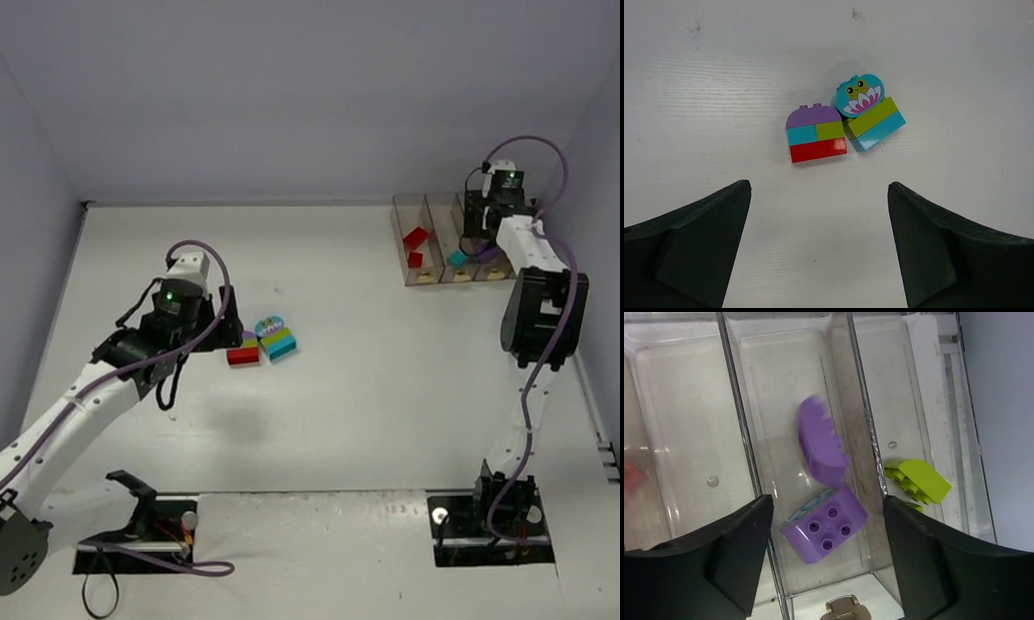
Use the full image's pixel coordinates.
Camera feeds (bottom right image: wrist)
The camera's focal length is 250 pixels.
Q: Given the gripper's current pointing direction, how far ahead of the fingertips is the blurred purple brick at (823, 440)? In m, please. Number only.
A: 0.054
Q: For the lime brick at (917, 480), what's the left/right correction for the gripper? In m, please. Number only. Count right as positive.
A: +0.071
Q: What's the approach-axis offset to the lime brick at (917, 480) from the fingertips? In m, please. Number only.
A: 0.040
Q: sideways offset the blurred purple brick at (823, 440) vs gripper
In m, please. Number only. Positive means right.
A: -0.003
